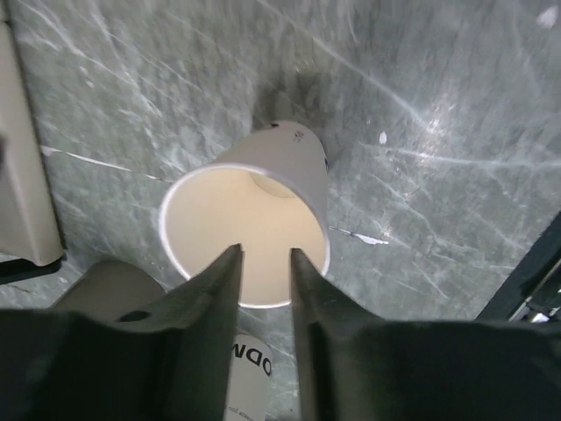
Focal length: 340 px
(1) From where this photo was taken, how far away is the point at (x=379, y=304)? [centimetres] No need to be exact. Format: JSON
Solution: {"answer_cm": 32}
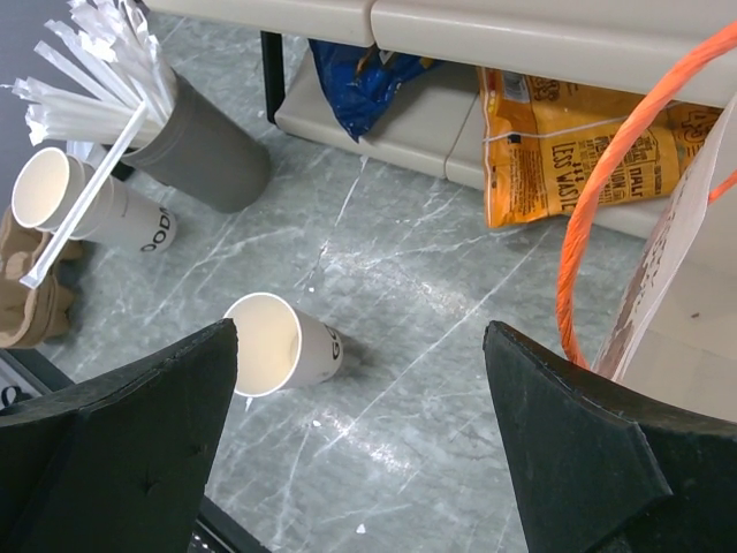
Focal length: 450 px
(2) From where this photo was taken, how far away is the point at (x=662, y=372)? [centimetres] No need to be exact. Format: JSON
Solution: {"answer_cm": 37}
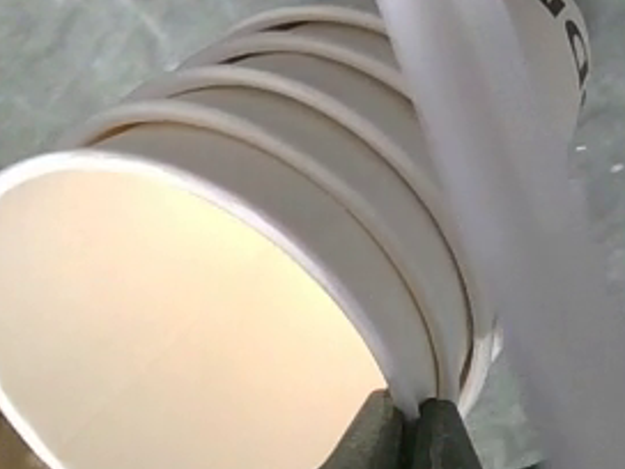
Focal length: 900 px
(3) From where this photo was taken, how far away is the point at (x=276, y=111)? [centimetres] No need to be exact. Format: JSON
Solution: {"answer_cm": 15}
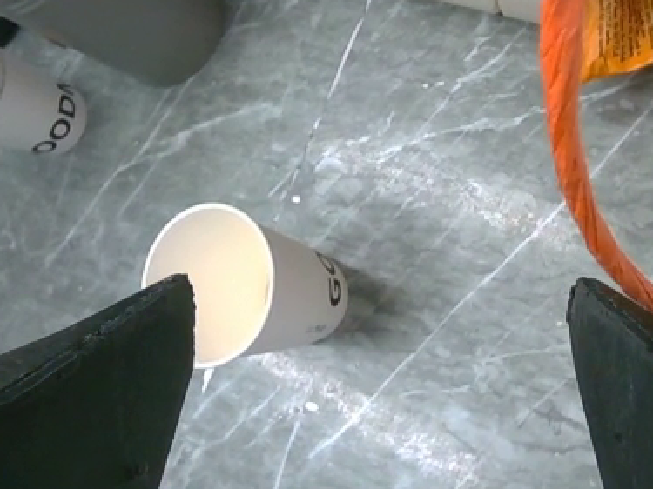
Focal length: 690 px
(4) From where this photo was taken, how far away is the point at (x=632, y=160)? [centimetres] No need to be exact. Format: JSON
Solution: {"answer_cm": 38}
